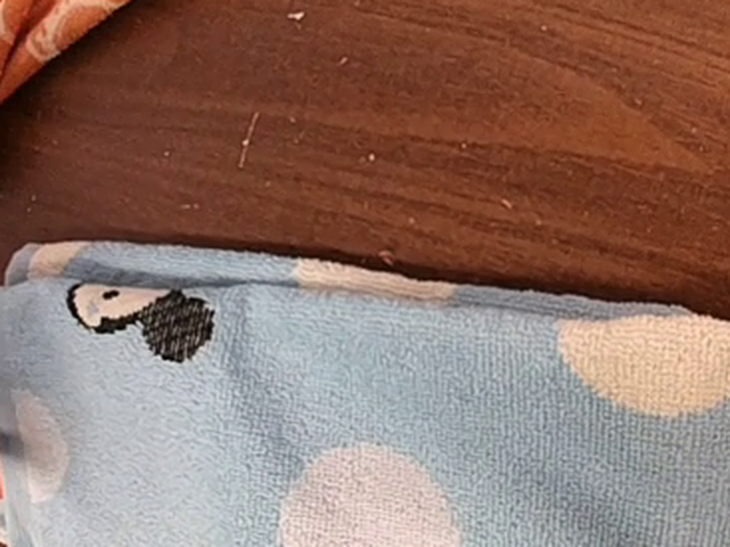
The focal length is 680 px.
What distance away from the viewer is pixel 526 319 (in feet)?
0.464

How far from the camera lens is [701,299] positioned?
14.5 centimetres

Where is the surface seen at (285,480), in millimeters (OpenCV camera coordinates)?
(-20, 53, 166)

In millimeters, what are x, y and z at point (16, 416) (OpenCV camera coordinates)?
(-125, 50, 216)

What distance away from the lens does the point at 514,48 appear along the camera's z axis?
0.175 m

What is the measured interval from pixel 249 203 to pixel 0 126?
0.540ft

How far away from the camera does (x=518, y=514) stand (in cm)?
14.0

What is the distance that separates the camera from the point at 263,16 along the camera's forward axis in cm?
21.6

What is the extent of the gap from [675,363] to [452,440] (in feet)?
0.175

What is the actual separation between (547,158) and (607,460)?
0.255 feet

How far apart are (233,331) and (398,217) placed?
5.4cm

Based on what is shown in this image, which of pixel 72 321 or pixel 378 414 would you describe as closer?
pixel 378 414

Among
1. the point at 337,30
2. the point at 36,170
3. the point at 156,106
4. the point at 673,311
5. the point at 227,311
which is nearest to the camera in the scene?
the point at 673,311

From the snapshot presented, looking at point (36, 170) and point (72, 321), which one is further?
point (36, 170)

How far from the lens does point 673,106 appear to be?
0.153m

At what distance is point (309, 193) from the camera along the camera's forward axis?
0.650 ft

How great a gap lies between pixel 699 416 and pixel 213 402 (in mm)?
120

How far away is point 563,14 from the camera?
0.169 m

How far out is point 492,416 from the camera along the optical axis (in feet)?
0.470

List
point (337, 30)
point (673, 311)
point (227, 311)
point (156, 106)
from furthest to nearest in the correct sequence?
point (156, 106) > point (337, 30) > point (227, 311) > point (673, 311)

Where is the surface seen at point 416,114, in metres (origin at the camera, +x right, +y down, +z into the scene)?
(0.014, -0.045, 0.185)
